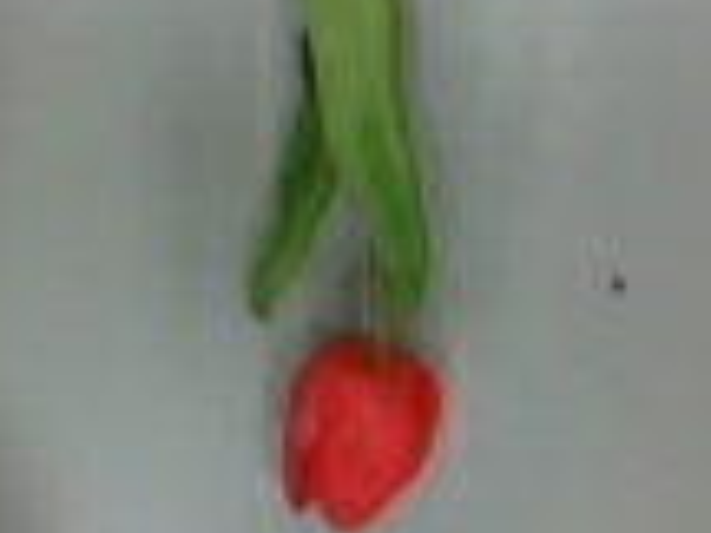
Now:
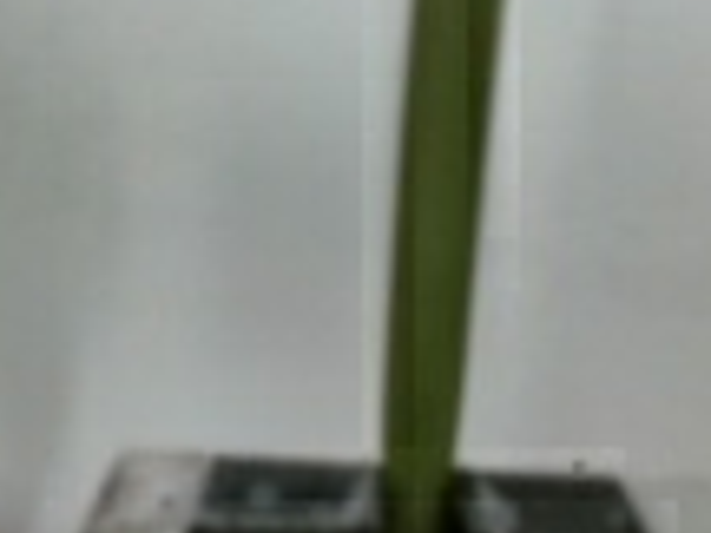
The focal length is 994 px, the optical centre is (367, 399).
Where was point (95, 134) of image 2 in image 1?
out of view
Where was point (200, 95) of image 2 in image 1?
out of view
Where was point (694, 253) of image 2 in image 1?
out of view
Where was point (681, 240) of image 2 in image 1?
out of view
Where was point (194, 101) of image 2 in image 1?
out of view
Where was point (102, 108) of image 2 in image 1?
out of view
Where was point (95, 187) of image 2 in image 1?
out of view
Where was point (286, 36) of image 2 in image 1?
out of view
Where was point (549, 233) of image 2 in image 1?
out of view
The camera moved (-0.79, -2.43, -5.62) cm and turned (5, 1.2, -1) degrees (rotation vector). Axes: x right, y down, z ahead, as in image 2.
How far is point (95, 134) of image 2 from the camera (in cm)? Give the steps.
Same point in image 1: out of view, so can't triangulate
Depth by eye ≈ 25.7 cm
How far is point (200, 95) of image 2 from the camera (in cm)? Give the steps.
Same point in image 1: out of view, so can't triangulate
Depth by eye ≈ 25.3 cm
